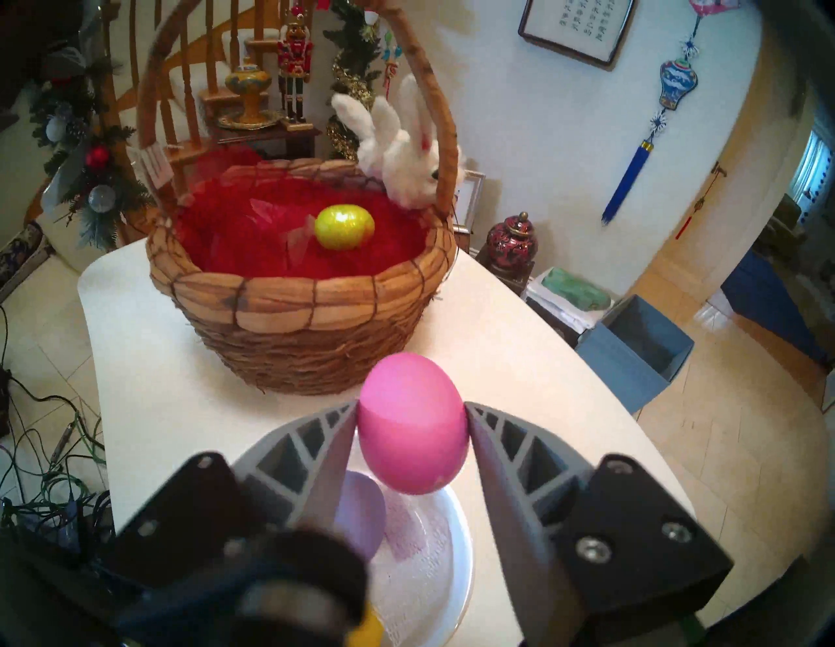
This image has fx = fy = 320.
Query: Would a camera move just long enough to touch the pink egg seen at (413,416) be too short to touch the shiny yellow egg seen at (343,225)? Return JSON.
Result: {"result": "yes"}
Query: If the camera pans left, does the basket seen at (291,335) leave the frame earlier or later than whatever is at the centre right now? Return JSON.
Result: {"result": "later"}
